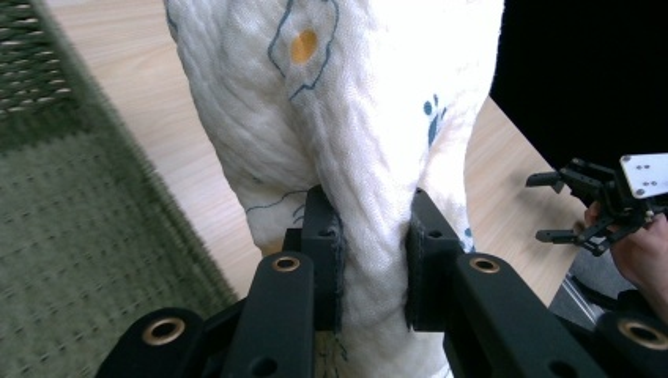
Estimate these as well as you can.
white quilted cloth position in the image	[347, 118]
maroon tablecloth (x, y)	No maroon tablecloth in view
